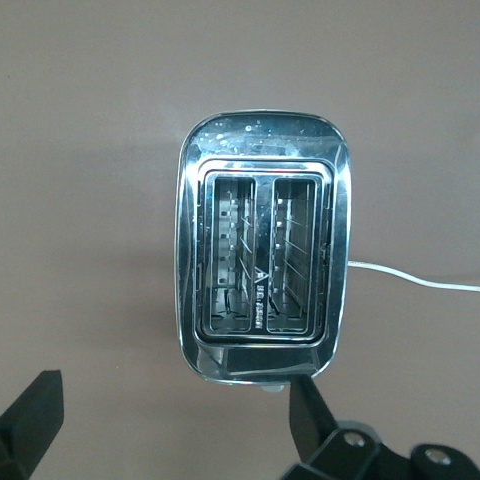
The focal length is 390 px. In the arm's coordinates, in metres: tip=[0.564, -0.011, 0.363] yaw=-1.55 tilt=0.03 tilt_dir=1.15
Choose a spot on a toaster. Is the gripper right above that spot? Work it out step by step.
Toaster: pixel (262, 260)
Where the gripper would land: (196, 286)
Gap right in the image ≈ 0.059 m
Gap up in the image ≈ 0.023 m
Image right, in the arm's axes = (cos(yaw), sin(yaw)) = (cos(-1.55), sin(-1.55)) = (0.021, -1.000)
Image up, in the arm's axes = (-sin(yaw), cos(yaw)) = (1.000, 0.021)
Move = gap right · image right + gap up · image up = 0.059 · (0.021, -1.000) + 0.023 · (1.000, 0.021) = (0.024, -0.059) m
Target = tip + move = (0.564, -0.011) + (0.024, -0.059) = (0.588, -0.070) m
Distance to move = √(0.024² + (-0.059)²) = 0.064 m
Lined up (within 0.02 m)? 0.064 ≥ 0.02, so no
